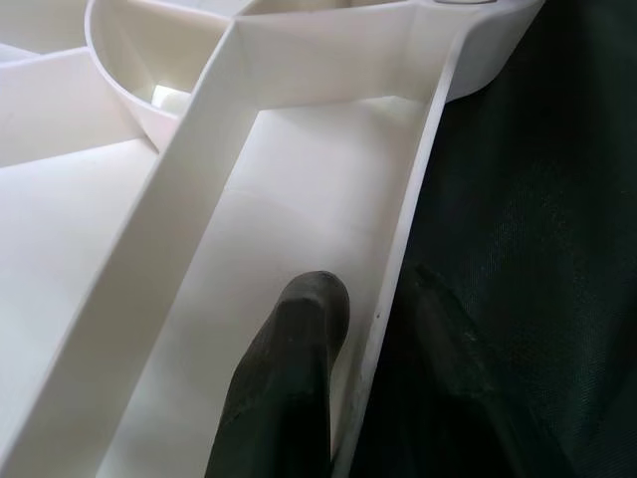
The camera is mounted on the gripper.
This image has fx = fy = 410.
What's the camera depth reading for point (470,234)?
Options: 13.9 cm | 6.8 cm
13.9 cm
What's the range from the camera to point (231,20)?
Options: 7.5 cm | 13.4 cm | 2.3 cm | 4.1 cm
13.4 cm
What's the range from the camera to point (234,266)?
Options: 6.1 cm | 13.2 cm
13.2 cm
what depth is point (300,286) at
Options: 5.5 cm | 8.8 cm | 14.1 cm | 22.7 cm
8.8 cm
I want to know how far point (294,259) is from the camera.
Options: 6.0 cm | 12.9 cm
12.9 cm
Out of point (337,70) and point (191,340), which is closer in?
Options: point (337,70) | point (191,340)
point (191,340)
